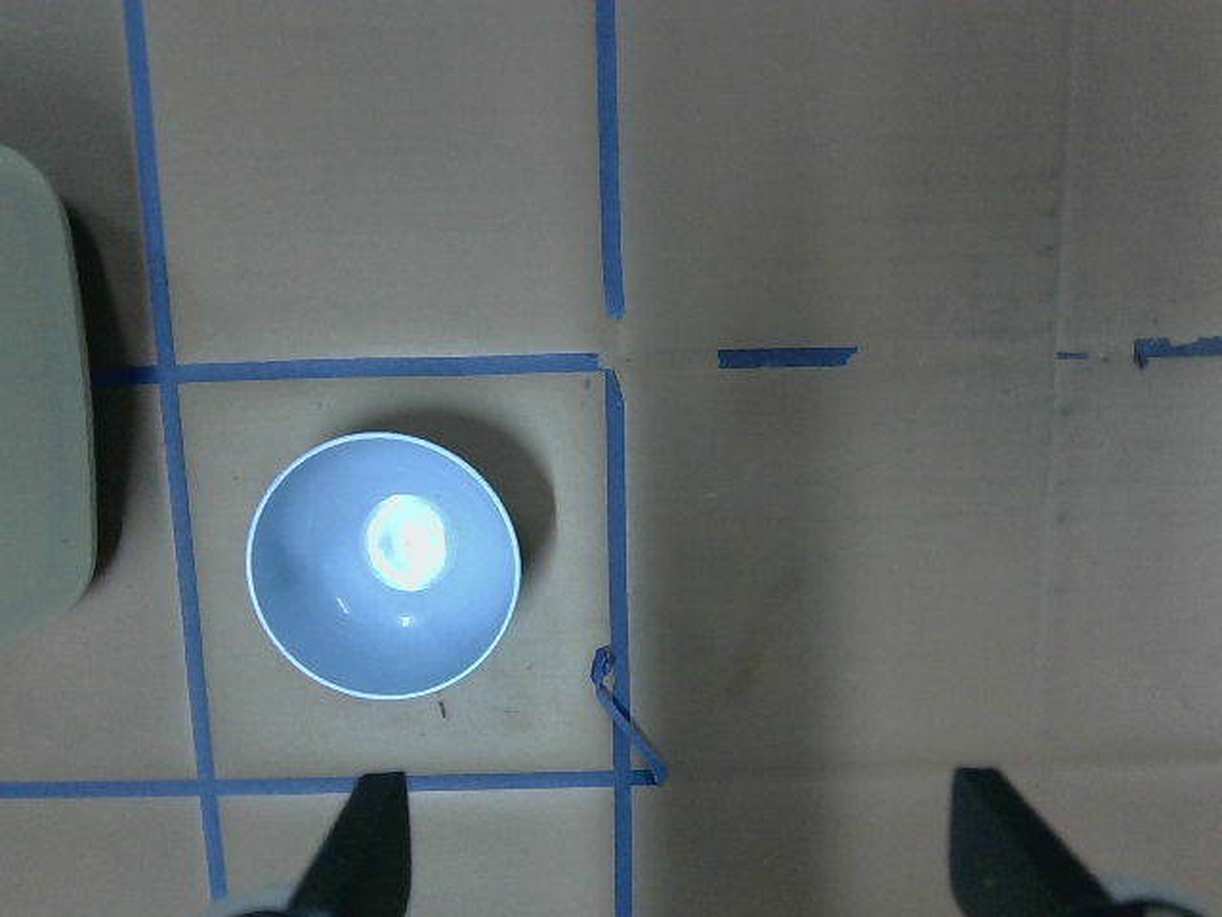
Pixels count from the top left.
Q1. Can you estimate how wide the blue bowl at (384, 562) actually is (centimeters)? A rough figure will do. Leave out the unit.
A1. 14

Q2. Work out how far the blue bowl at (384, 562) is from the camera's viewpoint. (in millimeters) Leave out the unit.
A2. 484

